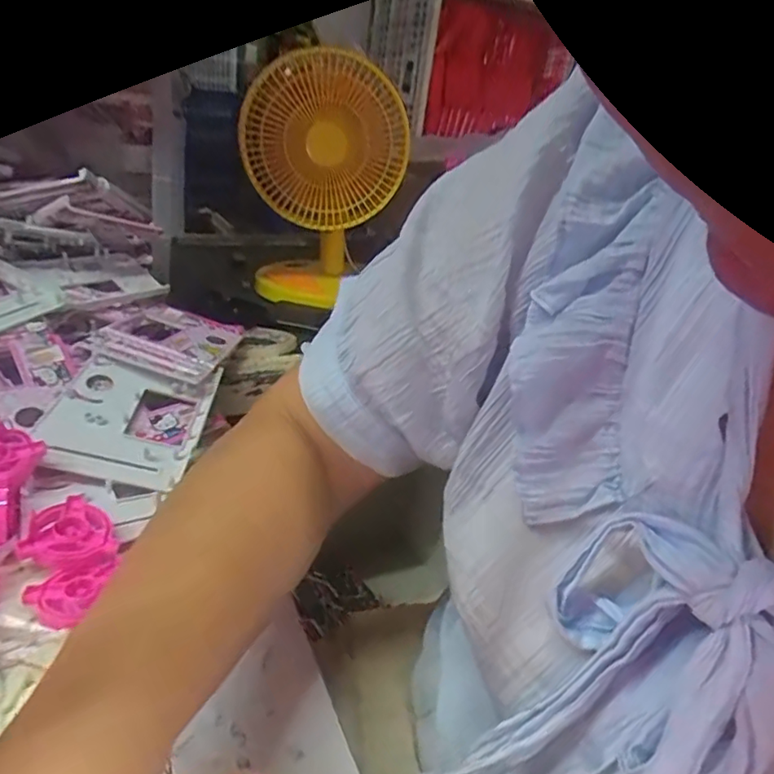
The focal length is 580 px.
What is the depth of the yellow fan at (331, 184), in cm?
82.7
